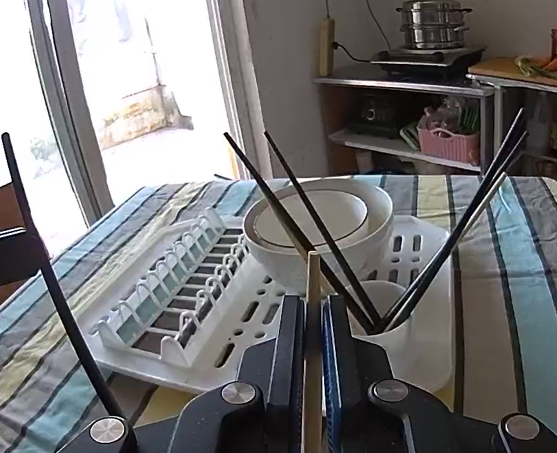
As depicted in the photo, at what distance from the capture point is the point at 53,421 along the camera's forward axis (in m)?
0.325

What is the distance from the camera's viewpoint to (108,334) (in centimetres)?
38.8

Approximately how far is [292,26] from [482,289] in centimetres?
136.2

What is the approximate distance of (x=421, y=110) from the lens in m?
1.526

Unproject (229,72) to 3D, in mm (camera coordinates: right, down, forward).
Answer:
(-189, -569, 1490)

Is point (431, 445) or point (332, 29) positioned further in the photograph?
point (332, 29)

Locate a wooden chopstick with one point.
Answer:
(312, 422)

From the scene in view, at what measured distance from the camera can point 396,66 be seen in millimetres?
1382

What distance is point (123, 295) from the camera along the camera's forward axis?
18.91 inches

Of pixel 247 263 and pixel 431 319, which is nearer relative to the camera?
pixel 431 319

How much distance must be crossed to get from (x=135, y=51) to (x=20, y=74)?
1245mm

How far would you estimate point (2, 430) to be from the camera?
314 millimetres

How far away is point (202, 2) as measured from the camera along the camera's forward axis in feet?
4.643

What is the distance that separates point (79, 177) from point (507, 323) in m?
1.296

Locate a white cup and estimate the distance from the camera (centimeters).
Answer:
[412,339], 29.5 centimeters

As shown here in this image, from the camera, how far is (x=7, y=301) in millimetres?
515

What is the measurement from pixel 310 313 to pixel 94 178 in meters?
1.325

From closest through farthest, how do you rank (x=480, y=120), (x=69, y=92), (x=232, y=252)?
(x=232, y=252) < (x=69, y=92) < (x=480, y=120)

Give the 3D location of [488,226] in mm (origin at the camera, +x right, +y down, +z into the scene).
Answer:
(265, 2, 487)
